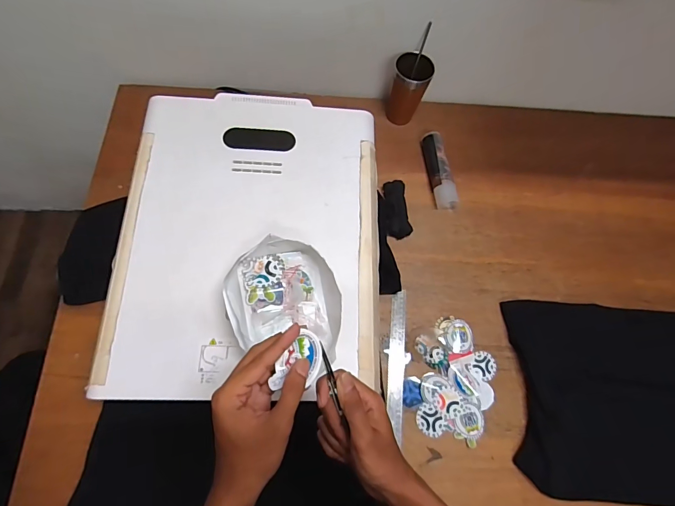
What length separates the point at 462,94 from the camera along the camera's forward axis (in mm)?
1063

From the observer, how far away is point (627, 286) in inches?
31.76

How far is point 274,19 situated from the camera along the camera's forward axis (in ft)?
3.00

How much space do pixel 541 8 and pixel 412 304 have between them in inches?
29.42

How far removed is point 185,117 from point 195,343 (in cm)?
39.0

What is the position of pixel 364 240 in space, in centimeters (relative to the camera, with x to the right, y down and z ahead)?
(4.4, -2.0, 60.4)

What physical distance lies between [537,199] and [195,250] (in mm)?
748

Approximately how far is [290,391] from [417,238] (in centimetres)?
52.0

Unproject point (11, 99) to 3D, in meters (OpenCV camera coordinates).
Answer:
(-1.204, -0.569, 1.373)

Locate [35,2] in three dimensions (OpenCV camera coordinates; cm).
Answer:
(-102.9, -85.5, 126.7)

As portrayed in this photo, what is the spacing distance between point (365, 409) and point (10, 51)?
67.76 inches

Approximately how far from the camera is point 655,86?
3.037ft

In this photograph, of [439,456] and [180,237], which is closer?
[180,237]

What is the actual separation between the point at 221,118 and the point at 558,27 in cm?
80.6

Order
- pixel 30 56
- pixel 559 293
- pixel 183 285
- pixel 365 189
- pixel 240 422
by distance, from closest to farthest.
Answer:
pixel 240 422, pixel 183 285, pixel 365 189, pixel 559 293, pixel 30 56

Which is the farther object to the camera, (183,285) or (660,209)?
(660,209)

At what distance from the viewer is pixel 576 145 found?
912 mm

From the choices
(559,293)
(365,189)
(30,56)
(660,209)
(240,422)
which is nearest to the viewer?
(240,422)

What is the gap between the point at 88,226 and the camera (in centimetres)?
72.5

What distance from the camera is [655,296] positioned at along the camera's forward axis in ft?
2.61

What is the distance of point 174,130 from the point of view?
63.9cm

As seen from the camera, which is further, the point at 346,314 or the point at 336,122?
the point at 336,122

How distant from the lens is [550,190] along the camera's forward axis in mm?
872
